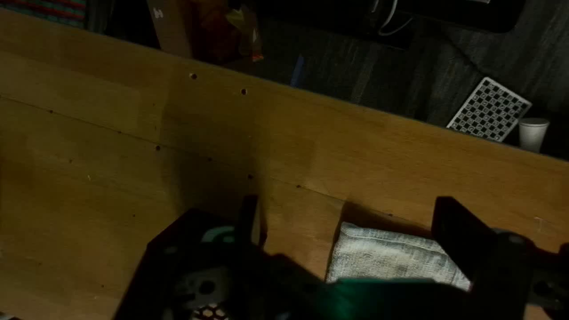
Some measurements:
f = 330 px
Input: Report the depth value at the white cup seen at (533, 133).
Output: 112.1 centimeters from the camera.
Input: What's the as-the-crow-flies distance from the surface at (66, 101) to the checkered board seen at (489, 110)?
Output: The distance is about 127.8 centimeters.
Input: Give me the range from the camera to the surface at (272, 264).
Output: I'd say 9.4 centimeters.
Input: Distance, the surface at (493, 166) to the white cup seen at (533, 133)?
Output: Looks like 88.5 centimeters.
